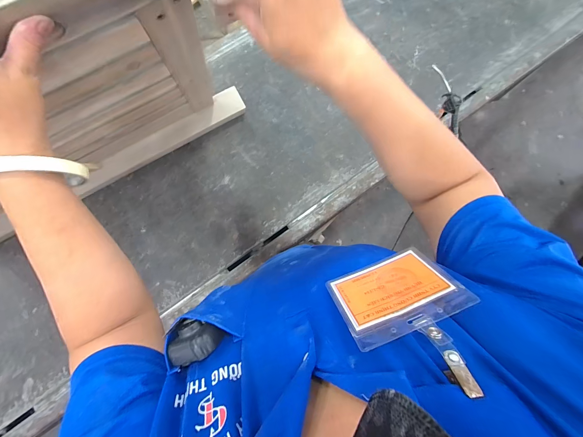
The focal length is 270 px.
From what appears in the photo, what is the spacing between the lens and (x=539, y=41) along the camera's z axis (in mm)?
943

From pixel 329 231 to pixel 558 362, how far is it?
1364 millimetres

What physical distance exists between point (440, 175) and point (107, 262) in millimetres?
385

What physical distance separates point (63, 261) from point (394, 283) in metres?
0.330

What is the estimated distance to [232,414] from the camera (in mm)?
202

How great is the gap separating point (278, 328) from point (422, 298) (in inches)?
5.30

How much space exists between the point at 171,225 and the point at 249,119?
1.345 feet

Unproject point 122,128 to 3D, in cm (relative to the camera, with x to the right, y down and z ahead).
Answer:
(-37.6, -20.1, 59.1)

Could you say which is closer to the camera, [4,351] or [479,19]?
[4,351]

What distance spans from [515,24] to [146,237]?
1.451 meters

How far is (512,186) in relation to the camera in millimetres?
1622

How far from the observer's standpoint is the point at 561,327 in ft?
0.581

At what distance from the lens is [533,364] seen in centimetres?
16.9

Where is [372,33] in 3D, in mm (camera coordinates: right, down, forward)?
(288, -655, 938)

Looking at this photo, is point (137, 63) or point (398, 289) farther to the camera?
point (137, 63)

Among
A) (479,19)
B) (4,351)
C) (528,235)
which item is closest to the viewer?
(528,235)

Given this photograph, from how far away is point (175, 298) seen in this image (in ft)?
2.419

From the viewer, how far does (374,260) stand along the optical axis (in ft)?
0.919

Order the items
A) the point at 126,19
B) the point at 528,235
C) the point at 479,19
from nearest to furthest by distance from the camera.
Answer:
the point at 528,235 → the point at 126,19 → the point at 479,19

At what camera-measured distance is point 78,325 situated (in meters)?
0.293

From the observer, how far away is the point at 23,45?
222 millimetres

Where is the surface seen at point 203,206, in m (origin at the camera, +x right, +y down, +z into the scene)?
(-0.263, -0.037, 0.788)
